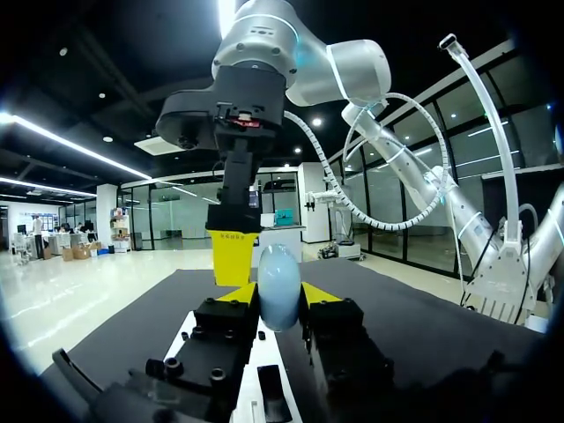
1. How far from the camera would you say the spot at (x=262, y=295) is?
Its depth is about 9 cm.
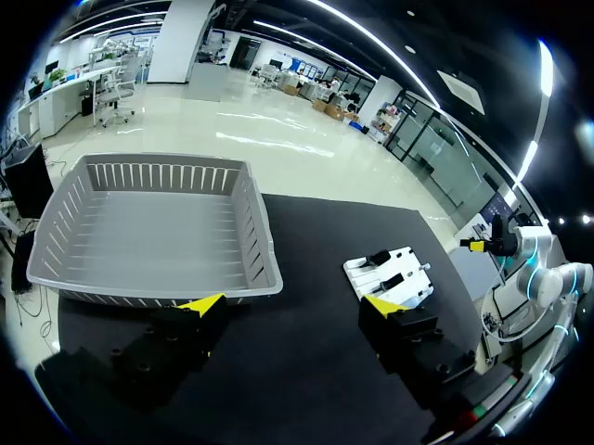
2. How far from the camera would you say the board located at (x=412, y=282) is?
Its depth is about 43 cm.
